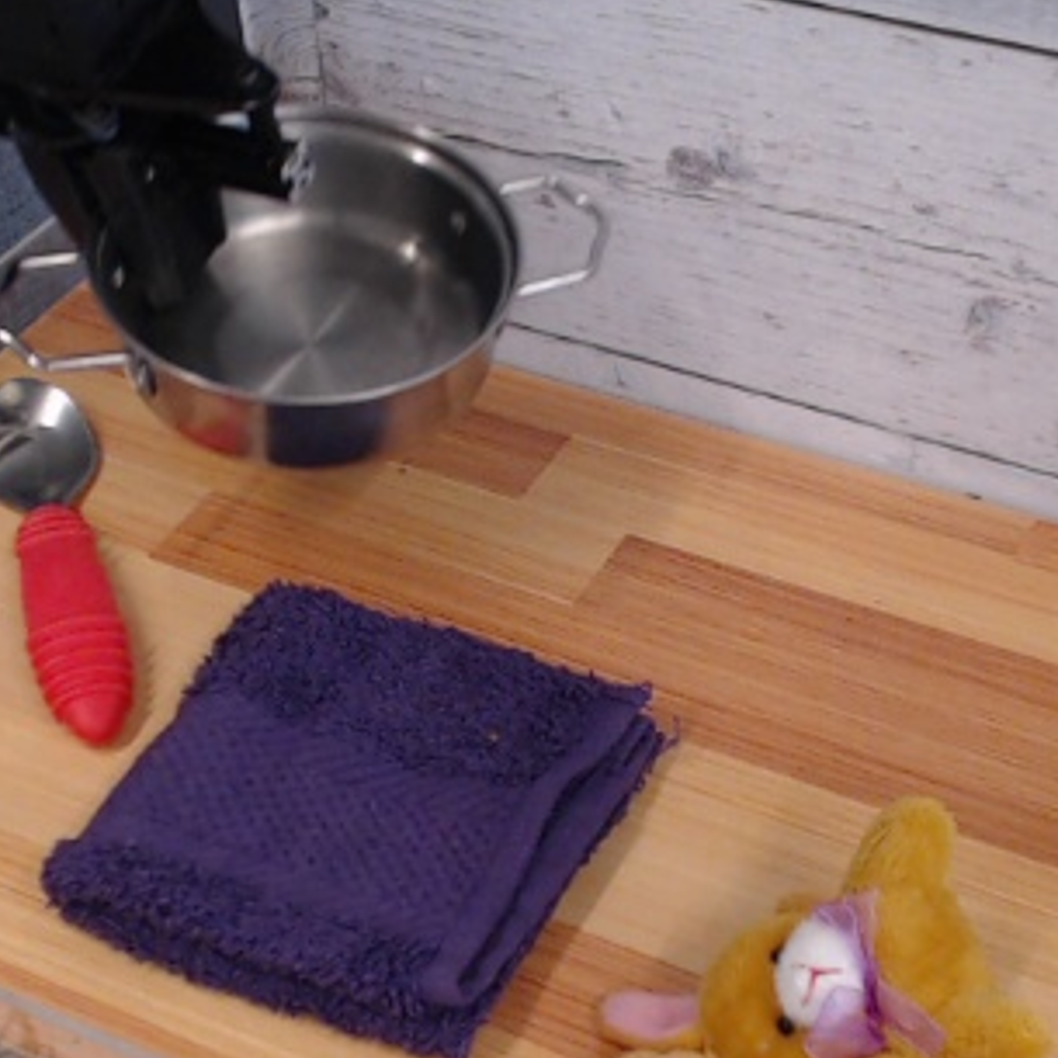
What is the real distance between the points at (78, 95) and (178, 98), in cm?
2.5
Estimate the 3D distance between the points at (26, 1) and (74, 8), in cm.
1.0
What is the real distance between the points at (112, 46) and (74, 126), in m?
0.03
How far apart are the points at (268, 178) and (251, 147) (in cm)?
0.8
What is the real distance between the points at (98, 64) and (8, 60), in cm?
2.3
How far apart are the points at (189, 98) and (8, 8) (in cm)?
4.2
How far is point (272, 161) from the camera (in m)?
0.46
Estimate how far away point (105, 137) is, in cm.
47.7
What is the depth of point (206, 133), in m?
0.47
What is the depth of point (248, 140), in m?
0.46
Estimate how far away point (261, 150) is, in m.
0.46
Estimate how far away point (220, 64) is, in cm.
45.0
